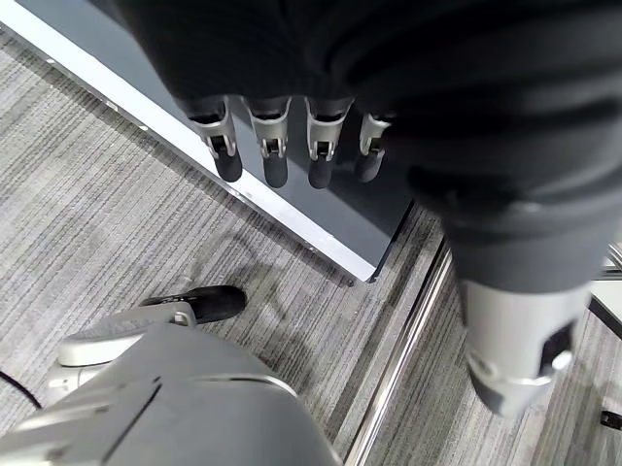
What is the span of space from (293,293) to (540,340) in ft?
2.020

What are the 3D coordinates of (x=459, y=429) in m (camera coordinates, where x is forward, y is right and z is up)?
(0.765, 0.354, -0.449)

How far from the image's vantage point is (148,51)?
68mm

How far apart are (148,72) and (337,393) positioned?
2.281ft

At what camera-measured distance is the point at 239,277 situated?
62.0cm

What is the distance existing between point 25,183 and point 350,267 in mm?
571

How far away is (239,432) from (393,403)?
709 millimetres

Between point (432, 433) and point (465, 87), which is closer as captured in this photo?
point (465, 87)

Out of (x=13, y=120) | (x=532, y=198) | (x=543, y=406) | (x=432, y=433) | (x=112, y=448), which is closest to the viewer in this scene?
(x=532, y=198)

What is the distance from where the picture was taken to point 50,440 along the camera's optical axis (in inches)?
3.83

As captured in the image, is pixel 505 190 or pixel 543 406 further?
pixel 543 406

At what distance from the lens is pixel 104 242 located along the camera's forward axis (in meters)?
0.546

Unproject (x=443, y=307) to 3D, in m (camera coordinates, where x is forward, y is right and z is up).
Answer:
(0.803, 0.331, -0.150)

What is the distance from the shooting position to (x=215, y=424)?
0.354 feet

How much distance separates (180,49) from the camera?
0.065 meters

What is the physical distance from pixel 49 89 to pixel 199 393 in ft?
2.220

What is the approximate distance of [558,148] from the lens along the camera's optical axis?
0.129 ft

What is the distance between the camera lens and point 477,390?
2.95 inches

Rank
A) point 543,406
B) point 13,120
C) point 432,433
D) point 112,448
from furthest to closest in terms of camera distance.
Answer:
point 543,406 → point 432,433 → point 13,120 → point 112,448

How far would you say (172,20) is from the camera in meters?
0.060

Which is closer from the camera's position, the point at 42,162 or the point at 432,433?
the point at 42,162

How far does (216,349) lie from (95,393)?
63 mm

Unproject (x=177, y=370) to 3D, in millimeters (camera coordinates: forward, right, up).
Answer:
(153, -70, -60)
